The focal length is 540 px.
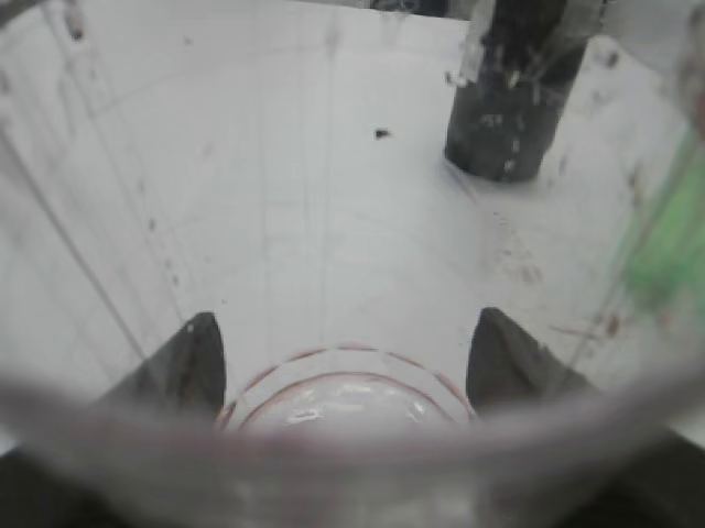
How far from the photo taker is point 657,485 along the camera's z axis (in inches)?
2.40

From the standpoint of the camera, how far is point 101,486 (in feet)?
0.207

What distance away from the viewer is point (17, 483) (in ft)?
0.204

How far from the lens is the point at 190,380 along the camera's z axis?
0.096m

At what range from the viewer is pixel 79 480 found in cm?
6.3
